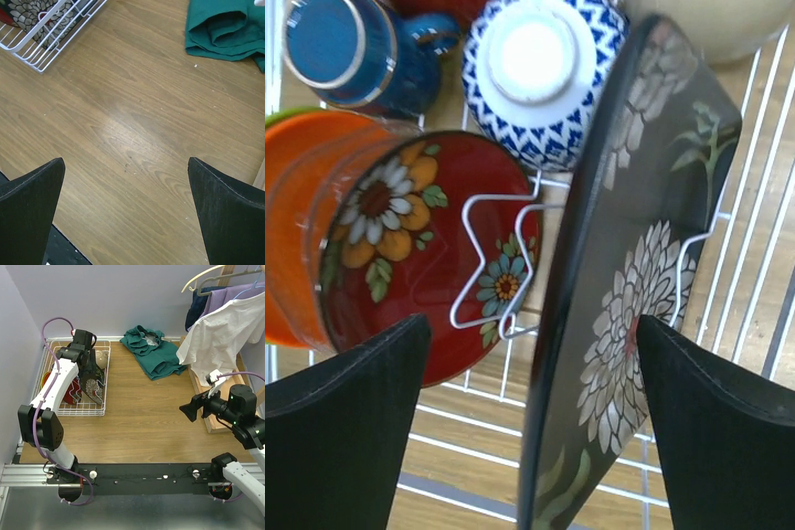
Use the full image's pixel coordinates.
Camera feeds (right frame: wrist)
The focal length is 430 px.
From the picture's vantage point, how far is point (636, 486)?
354 mm

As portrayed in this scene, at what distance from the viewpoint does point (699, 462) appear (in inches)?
3.39

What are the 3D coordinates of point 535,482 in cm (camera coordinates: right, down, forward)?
(0.2, 7.2, 14.1)

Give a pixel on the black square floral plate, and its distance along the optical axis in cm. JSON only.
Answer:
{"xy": [636, 276], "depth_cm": 17.4}

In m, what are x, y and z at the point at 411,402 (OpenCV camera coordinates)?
(-0.036, 0.042, 0.133)

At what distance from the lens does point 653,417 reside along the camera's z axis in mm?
125

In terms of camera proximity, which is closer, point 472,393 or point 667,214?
point 667,214

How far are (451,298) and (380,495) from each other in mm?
175

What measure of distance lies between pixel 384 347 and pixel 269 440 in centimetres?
4.5

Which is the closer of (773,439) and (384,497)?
(773,439)

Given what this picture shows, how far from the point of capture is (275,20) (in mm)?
357

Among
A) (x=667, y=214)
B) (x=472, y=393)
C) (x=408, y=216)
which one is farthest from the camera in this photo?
(x=472, y=393)

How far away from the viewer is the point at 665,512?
352mm

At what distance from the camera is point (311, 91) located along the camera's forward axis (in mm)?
350

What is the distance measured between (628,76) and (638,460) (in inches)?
12.78

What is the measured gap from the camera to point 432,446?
1.279 ft

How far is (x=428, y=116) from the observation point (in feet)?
1.08

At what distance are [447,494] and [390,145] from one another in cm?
32.4

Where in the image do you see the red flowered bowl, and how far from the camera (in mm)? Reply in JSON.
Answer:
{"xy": [432, 243], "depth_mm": 262}
